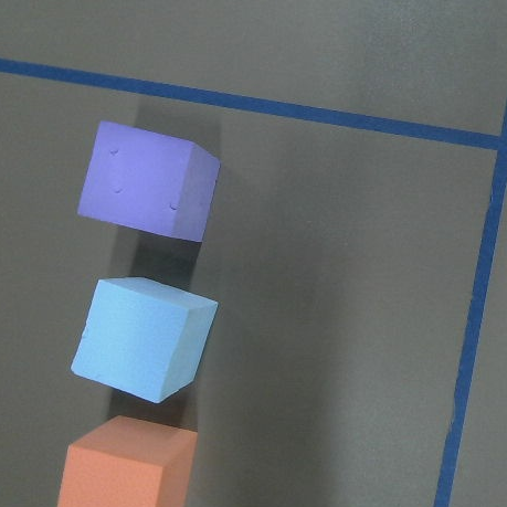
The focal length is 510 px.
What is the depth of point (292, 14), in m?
0.371
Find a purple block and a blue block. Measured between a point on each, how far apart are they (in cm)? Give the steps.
Purple block: at (149, 181), depth ≈ 31.2 cm
Blue block: at (145, 336), depth ≈ 30.6 cm
Offset across the image ≈ 9.4 cm
Depth offset = 31.2 − 30.6 = 0.6 cm
Distance = √(offset across the image² + depth offset²) = √(9.4² + 0.6²) = 9.4 cm
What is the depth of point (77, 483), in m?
0.307
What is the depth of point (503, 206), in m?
0.358
